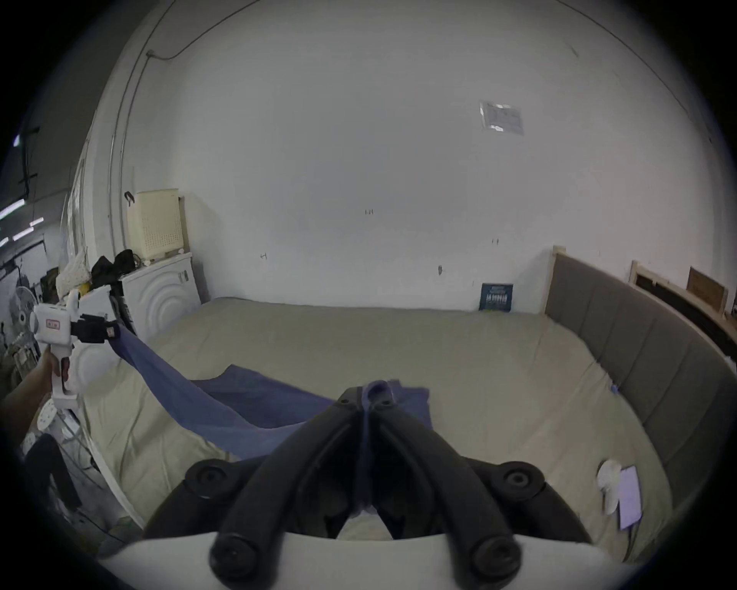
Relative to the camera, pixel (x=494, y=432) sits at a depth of 37.1cm.
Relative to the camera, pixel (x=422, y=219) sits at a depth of 95.4cm.
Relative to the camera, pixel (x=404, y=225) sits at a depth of 97.9cm.
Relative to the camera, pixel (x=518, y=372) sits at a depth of 52.9cm.
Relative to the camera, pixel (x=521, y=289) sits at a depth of 96.4cm.
